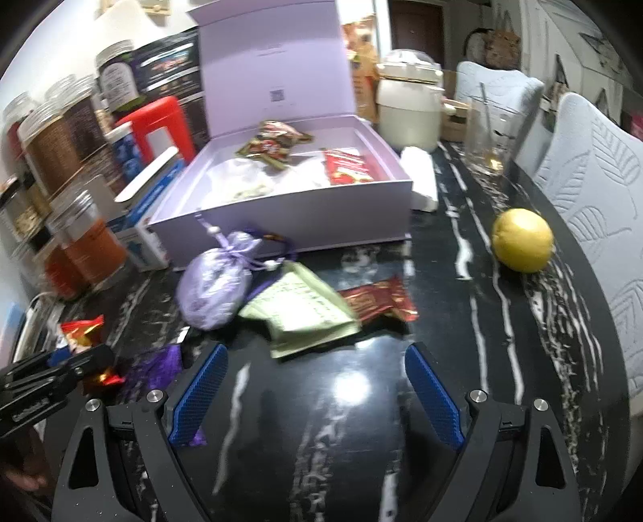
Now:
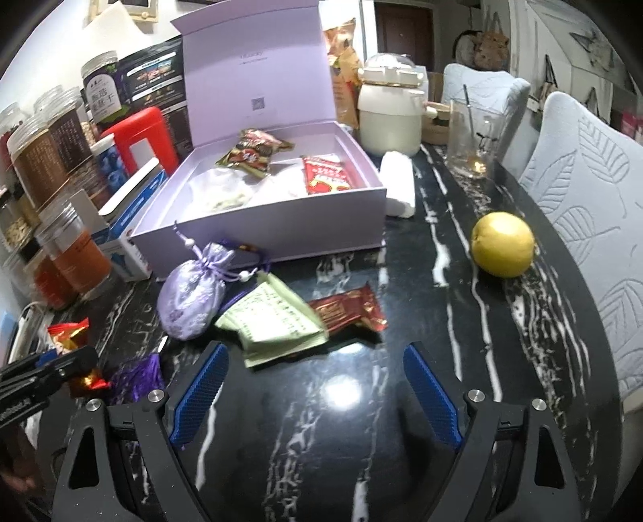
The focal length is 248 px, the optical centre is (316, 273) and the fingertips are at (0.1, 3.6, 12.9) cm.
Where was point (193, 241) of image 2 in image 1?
[217, 229]
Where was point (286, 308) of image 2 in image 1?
[314, 298]
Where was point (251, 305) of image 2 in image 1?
[278, 294]
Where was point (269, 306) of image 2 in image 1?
[297, 296]
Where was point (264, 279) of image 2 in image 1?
[290, 269]
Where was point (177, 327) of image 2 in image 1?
[200, 316]
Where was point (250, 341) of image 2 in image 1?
[280, 330]
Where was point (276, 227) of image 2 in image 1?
[301, 216]
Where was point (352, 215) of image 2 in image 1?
[379, 206]
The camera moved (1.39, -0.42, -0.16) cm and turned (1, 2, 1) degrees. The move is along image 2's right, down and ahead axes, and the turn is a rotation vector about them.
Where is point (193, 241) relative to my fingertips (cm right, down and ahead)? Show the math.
Match in image 1: (217, 229)
Lens distortion: too large to triangulate
Depth by eye ~ 17.1 cm
Right of the camera ~ -9.4 cm
Down from the camera ~ -2.4 cm
From the fingertips = (right, down, depth) - fingertips = (-9.4, -2.4, 17.1) - (0.1, 3.6, 12.9) = (-9.5, -6.0, 4.2) cm
Is that point where the fingertips would close? no
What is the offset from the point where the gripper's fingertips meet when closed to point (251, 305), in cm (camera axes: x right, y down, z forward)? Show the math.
Match in image 1: (278, 294)
Lens distortion: too large to triangulate
Depth by eye ~ 15.8 cm
Right of the camera ~ -4.3 cm
Down from the camera ~ 2.1 cm
From the fingertips = (right, down, depth) - fingertips = (-4.3, 2.1, 15.8) - (0.1, 3.6, 12.9) = (-4.4, -1.5, 2.9) cm
Is that point where the fingertips would close? no
